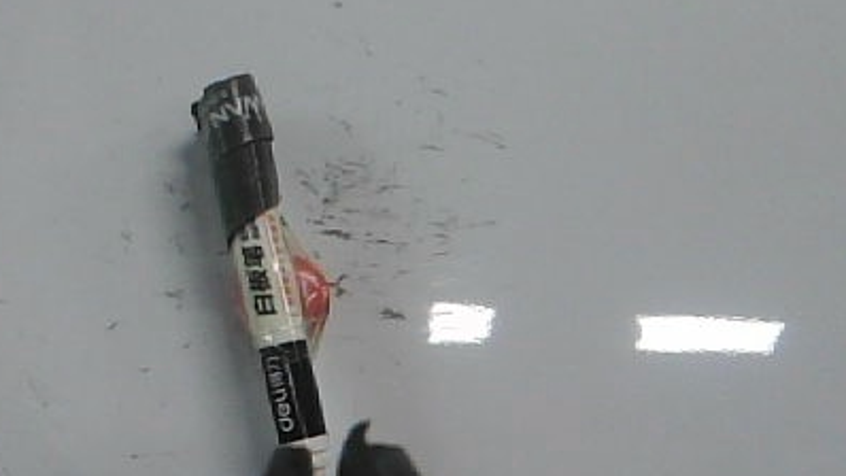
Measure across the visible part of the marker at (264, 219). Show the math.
Actual size ≈ 11.5 cm
Edge pixels: (228, 80), (326, 460)
Size in the image = √((326 - 228)² + (460 - 80)²) = 392 px
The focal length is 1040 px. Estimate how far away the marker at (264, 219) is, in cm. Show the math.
Depth = focal length × actual size / size in the image = 1040 × 11.5 / 392 = 30.5 cm
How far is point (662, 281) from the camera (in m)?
0.326
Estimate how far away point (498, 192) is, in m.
0.329
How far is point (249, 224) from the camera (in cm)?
30.1
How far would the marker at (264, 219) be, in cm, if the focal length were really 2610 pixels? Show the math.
Depth = focal length × actual size / size in the image = 2610 × 11.5 / 392 = 76.6 cm
